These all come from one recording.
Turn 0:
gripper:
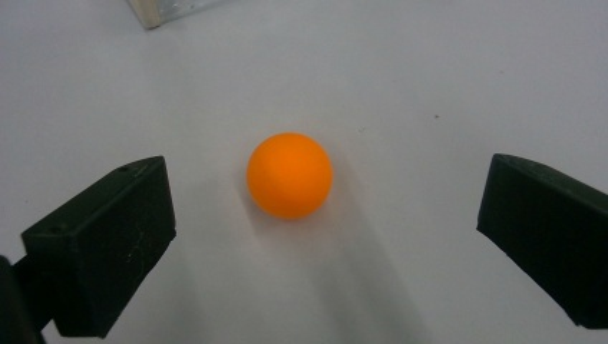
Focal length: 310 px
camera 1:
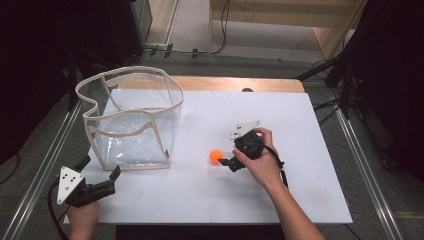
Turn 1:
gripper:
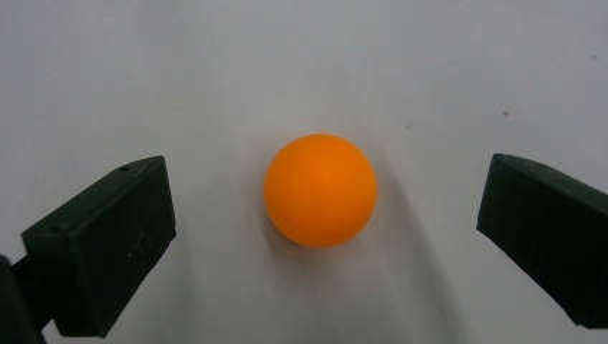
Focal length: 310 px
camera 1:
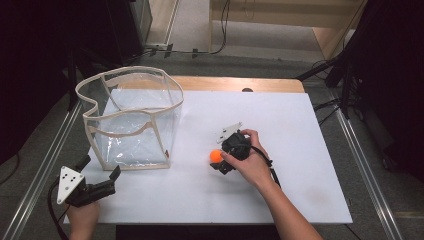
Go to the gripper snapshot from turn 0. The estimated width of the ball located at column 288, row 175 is 0.039 m.
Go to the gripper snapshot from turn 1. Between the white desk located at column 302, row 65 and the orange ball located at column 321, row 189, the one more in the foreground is the orange ball.
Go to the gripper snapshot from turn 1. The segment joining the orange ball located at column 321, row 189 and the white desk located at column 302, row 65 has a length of 0.078 m.
